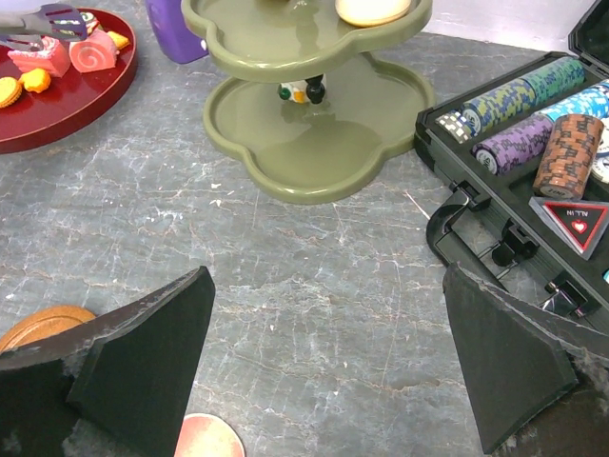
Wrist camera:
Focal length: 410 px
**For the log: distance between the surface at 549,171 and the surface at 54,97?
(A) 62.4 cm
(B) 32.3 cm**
(A)

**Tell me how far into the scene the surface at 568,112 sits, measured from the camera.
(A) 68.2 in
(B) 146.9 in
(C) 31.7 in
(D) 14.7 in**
(D)

